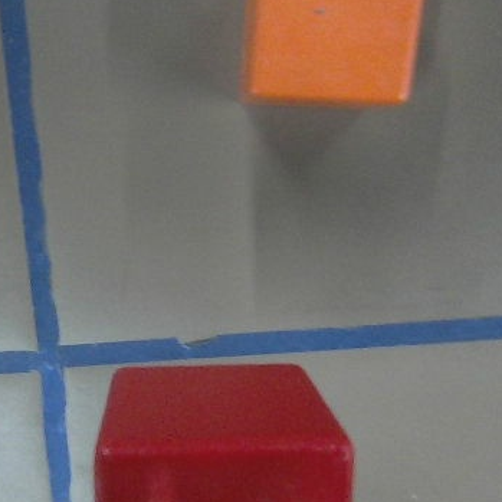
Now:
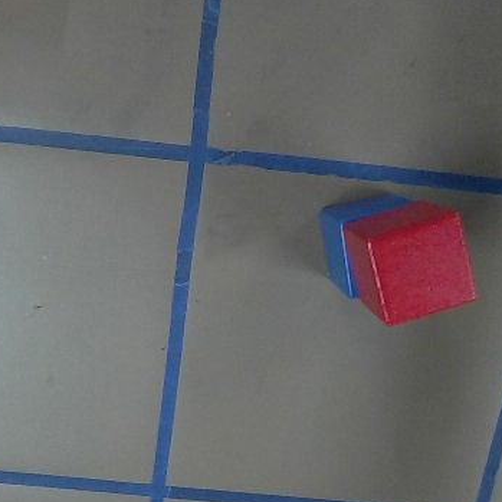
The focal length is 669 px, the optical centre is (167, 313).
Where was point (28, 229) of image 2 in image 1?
[390, 462]
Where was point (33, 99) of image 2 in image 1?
[390, 282]
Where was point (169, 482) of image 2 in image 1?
out of view
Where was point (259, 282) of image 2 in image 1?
out of view
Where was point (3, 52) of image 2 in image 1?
[341, 223]
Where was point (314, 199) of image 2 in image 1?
out of view
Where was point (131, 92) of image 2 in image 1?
out of view
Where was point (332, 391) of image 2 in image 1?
out of view
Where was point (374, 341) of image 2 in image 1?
out of view
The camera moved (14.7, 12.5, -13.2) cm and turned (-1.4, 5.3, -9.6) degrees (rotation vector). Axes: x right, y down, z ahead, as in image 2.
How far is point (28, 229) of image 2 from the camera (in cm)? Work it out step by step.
Match in image 1: (390, 462)
Lens distortion: small
Corrected for the turn = (390, 462) rotated by (1.4, -5.3, 9.6) degrees = (297, 471)
Disparity in x = 297 - 28 = 269 px
Pixels from centre = 297 - 167 = 130 px
Depth = (focal length × move right - pixels from centre × move ahead) / disparity = (669 × 14.7 - 130 × (-13.2)) / 269 = (9834.3 - (-1716)) / 269 = 11550.3 / 269 = 42.9 cm
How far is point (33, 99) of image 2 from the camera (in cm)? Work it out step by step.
Match in image 1: (390, 282)
Lens distortion: small
Corrected for the turn = (390, 282) rotated by (1.4, -5.3, 9.6) degrees = (327, 298)
Disparity in x = 327 - 33 = 294 px
Pixels from centre = 327 - 167 = 160 px
Depth = (focal length × move right - pixels from centre × move ahead) / disparity = (669 × 14.7 - 160 × (-13.2)) / 294 = (9834.3 - (-2112)) / 294 = 11946.3 / 294 = 40.6 cm
